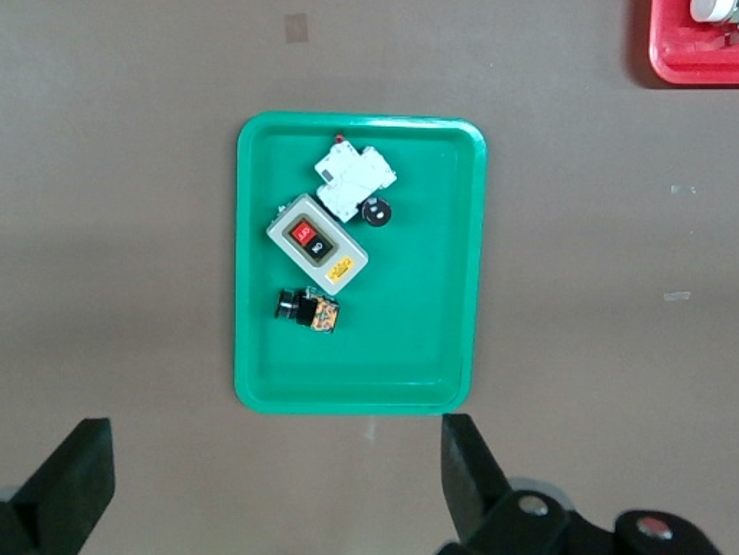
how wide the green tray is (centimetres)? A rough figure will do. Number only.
26

